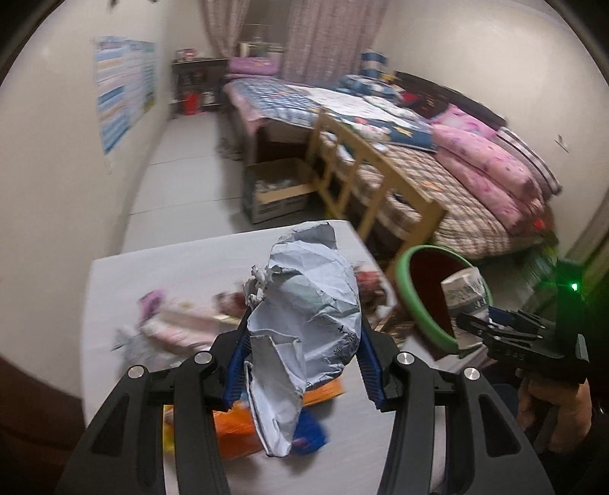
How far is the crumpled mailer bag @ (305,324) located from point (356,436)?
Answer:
25.3 centimeters
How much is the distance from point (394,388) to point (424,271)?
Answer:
49.2 centimeters
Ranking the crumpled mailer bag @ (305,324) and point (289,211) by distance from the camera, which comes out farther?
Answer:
point (289,211)
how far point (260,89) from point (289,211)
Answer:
104.1 centimeters
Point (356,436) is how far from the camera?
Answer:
22.9 centimeters
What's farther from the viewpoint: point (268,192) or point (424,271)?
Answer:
point (268,192)
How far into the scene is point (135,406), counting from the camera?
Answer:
4.5 centimeters
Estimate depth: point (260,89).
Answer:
135.8 centimeters
